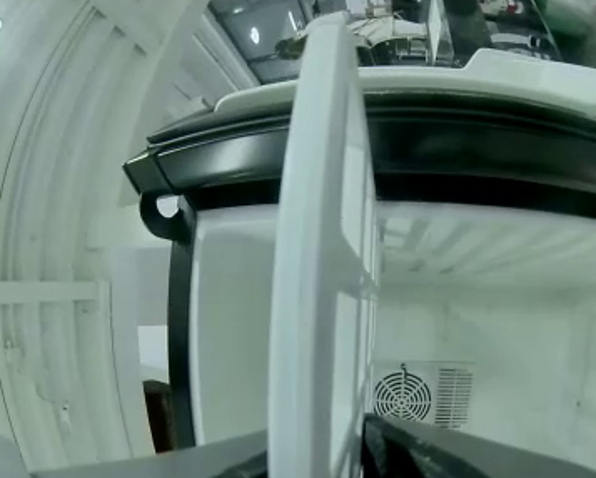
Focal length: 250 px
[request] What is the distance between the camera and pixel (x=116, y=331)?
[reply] Close to 153 cm.
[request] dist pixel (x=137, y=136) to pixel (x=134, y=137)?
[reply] approx 5 cm
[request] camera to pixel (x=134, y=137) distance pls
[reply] Its depth is about 181 cm.
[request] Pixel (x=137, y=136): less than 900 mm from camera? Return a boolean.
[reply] false
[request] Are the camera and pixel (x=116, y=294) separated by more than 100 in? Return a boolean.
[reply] false
